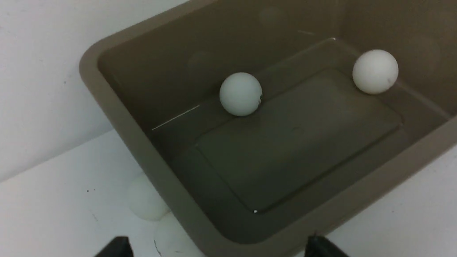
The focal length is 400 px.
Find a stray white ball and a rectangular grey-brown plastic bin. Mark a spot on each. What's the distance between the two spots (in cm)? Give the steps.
Stray white ball: at (375, 69), depth ≈ 36.7 cm
Rectangular grey-brown plastic bin: at (263, 176), depth ≈ 34.4 cm
Gap across the image ≈ 14.3 cm
Depth gap = 36.7 - 34.4 = 2.3 cm
Total distance = sqrt(gap across the image^2 + depth gap^2) = sqrt(14.3^2 + 2.3^2) = 14.5 cm
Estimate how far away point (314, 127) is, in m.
0.375
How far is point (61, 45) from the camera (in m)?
0.297
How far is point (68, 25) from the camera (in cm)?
29.0
